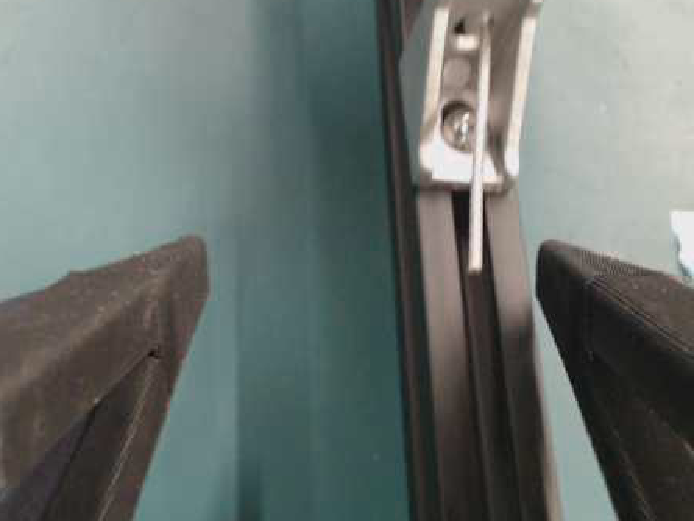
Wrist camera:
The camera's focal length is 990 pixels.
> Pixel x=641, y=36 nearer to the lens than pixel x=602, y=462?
No.
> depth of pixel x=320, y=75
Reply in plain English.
That's 22.9 centimetres.
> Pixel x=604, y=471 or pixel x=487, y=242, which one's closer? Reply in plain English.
Pixel x=604, y=471 sits closer.
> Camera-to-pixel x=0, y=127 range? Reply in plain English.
I'd estimate 20.5 centimetres.
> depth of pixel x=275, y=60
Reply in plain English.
Roughly 22.8 centimetres.
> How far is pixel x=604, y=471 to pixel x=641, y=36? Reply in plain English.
They're about 15.7 centimetres apart.
